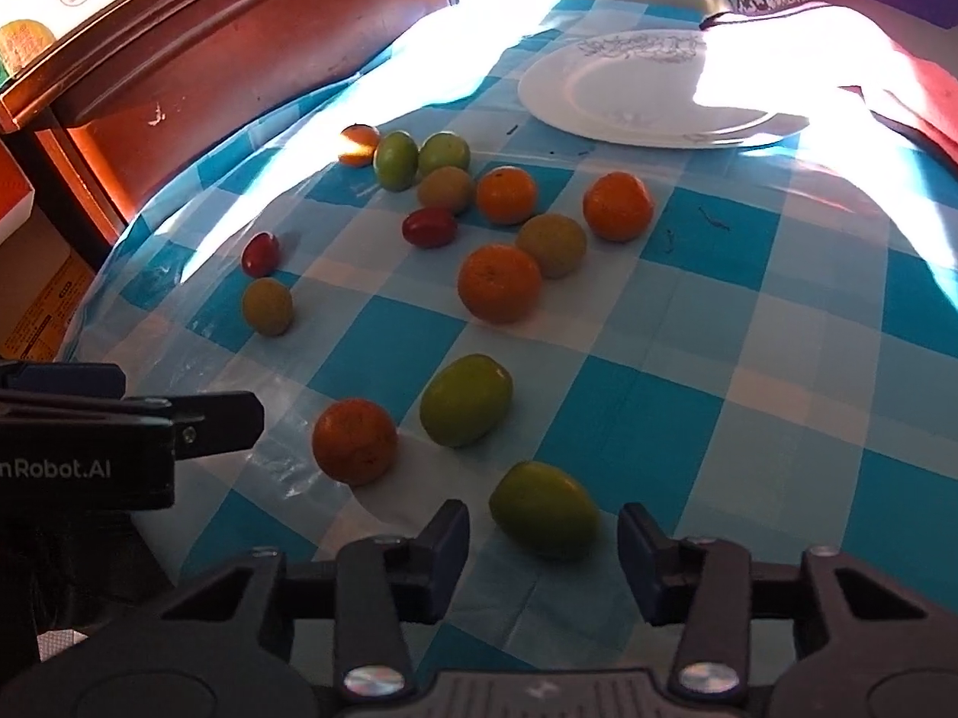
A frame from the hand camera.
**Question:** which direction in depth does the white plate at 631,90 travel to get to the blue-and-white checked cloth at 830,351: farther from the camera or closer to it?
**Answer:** Closer.

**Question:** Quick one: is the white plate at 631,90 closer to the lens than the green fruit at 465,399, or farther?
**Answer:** Farther.

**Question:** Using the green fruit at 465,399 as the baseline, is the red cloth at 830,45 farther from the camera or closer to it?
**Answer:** Farther.

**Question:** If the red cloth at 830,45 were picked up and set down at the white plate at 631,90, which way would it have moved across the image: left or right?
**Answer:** Left.

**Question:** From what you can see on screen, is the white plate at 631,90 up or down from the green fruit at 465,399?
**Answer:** Up.

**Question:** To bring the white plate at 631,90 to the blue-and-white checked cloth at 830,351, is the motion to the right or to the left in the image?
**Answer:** Right.

